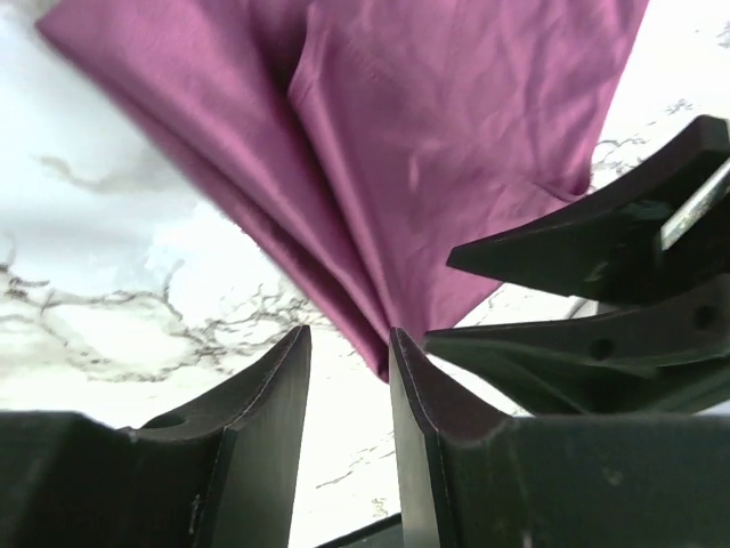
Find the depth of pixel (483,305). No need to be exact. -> 13 inches from the camera.
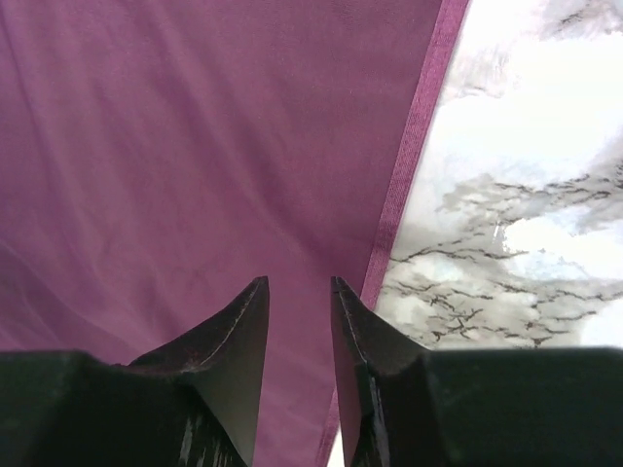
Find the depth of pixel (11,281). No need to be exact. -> 11 inches from the camera.
